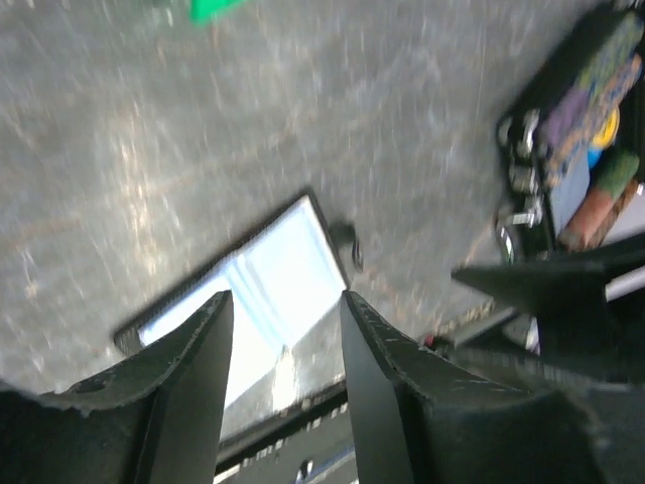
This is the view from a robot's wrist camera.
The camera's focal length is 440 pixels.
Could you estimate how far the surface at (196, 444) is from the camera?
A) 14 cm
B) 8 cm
B) 8 cm
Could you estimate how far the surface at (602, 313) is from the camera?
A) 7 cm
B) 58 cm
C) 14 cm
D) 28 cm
D) 28 cm
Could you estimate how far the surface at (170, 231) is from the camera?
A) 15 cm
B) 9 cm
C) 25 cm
C) 25 cm
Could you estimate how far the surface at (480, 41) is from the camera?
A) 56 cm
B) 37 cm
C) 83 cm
B) 37 cm
